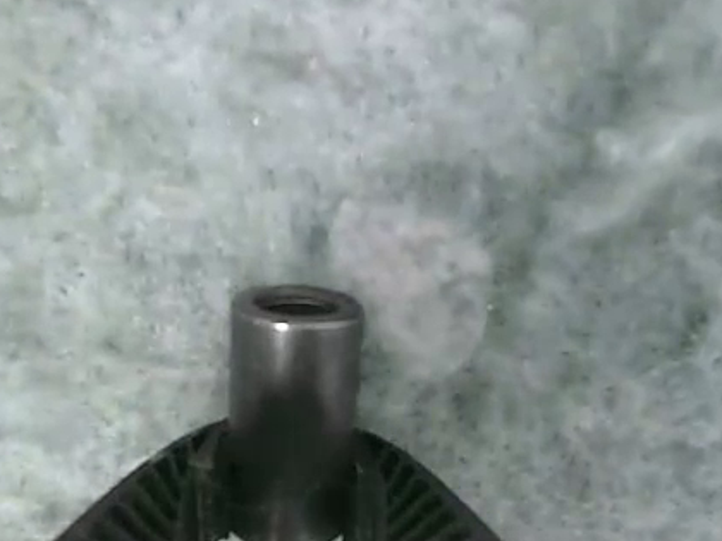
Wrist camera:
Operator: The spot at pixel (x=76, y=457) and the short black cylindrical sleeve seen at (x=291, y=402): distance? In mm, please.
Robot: 45 mm.
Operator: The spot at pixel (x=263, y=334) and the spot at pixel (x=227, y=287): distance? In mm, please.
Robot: 24 mm.
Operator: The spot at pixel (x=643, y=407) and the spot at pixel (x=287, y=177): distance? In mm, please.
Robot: 71 mm.
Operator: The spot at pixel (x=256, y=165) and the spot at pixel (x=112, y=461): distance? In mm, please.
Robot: 55 mm.
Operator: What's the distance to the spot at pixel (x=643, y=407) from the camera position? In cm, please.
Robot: 13.2 cm.
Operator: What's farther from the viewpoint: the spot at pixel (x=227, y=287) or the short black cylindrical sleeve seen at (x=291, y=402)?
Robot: The spot at pixel (x=227, y=287).
